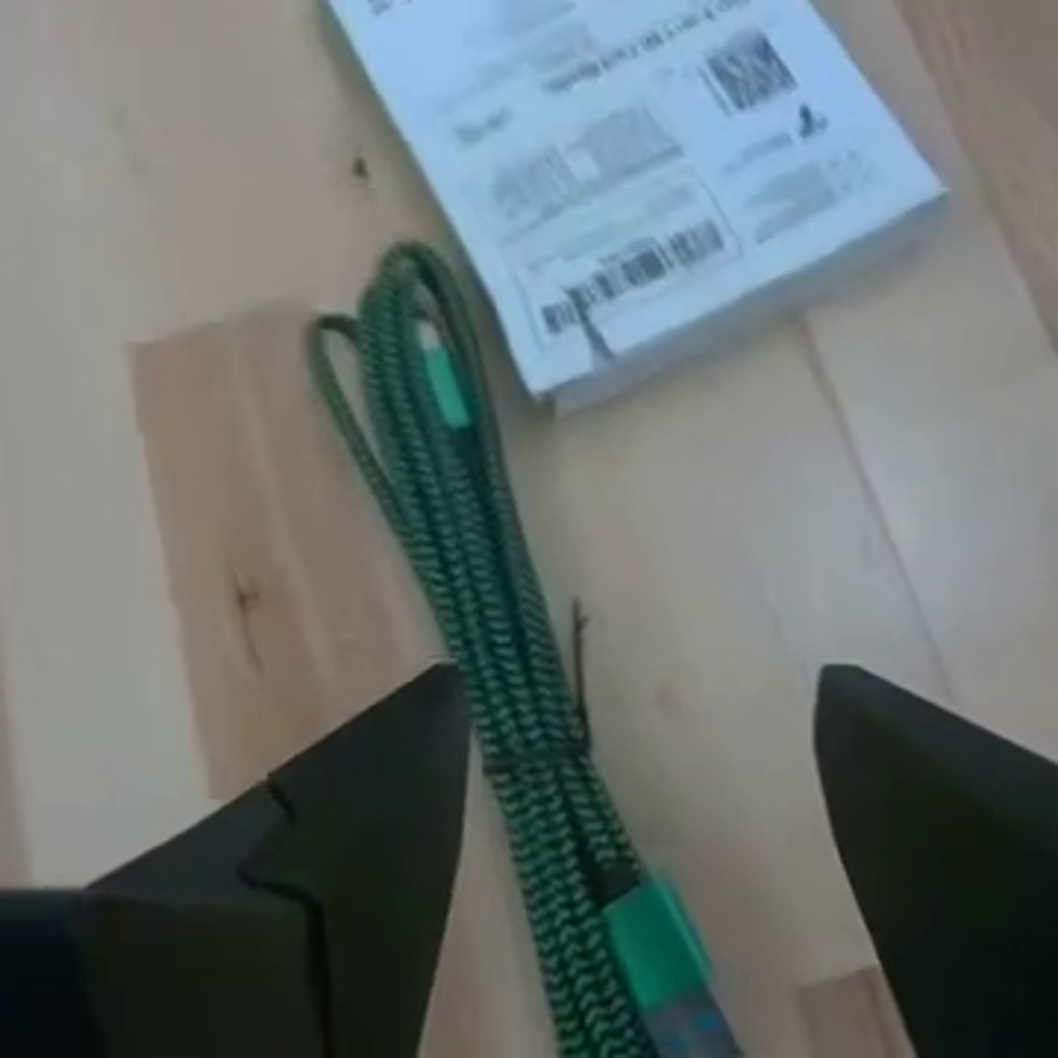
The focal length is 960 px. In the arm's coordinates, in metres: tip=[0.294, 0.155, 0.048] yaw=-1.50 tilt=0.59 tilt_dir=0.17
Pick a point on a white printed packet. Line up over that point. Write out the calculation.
White printed packet: at (627, 148)
Going straight down, the gripper lands at: (638, 719)
Offset right in the picture: about -0.001 m
Offset up in the picture: about 0.105 m
Picture right, in the arm's axes = (cos(yaw), sin(yaw)) = (cos(-1.50), sin(-1.50)) = (0.071, -0.997)
Picture up, in the arm's axes = (-sin(yaw), cos(yaw)) = (0.997, 0.071)
Move = offset right * picture right + offset up * picture up = -0.001 * (0.071, -0.997) + 0.105 * (0.997, 0.071) = (0.105, 0.008) m
New position = tip + move = (0.294, 0.155) + (0.105, 0.008) = (0.399, 0.163) m
Distance to move = sqrt(0.105^2 + 0.008^2) = 0.105 m
Lined up before the move (within 0.02 m)? 0.105 >= 0.02, so no
